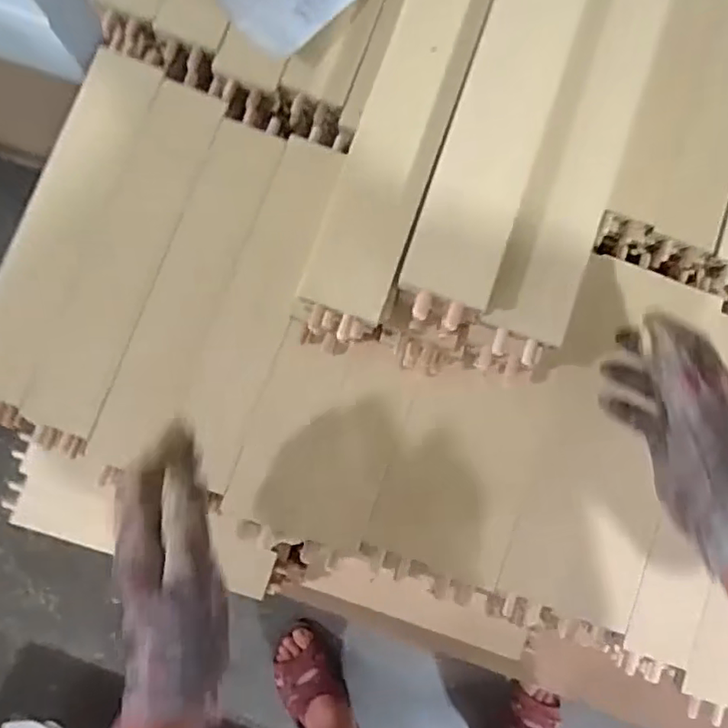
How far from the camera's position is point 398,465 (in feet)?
1.536

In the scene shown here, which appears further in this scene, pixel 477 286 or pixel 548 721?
pixel 548 721

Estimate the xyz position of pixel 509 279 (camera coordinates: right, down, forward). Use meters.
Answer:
(0.092, -0.051, 0.370)

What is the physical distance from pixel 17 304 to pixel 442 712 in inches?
35.86

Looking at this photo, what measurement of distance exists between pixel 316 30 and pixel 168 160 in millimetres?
156

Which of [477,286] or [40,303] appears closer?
[477,286]

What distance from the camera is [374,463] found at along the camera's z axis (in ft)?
1.542

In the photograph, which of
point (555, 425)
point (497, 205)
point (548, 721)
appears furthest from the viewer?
point (548, 721)

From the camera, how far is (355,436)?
473 mm

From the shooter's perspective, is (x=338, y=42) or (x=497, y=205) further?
(x=338, y=42)

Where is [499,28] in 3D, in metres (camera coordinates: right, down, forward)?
(0.088, -0.208, 0.388)

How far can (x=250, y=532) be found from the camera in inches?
18.05

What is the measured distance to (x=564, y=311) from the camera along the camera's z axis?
37.0 cm

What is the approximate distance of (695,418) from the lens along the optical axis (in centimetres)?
31.4

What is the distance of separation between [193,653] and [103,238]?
1.031ft

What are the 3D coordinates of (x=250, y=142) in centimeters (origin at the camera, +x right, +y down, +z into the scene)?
(-8.6, -17.2, 50.0)

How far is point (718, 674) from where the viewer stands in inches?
16.67

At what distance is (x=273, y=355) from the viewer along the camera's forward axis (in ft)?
1.575

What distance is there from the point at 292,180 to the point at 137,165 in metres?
0.117

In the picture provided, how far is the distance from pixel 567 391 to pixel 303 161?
0.907ft

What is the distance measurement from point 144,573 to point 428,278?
23.1 cm

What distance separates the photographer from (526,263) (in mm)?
375

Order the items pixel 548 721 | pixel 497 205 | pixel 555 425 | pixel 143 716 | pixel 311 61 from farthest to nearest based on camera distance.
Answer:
pixel 548 721, pixel 311 61, pixel 555 425, pixel 497 205, pixel 143 716
